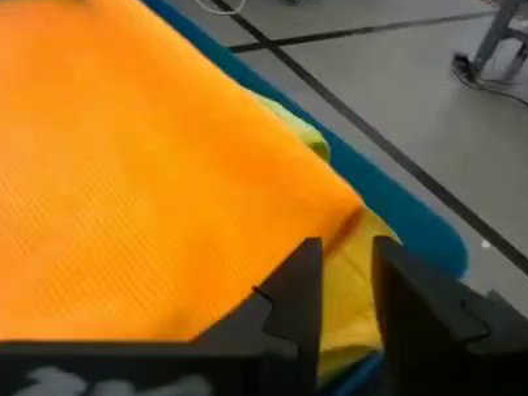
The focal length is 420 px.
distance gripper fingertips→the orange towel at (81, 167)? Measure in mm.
115
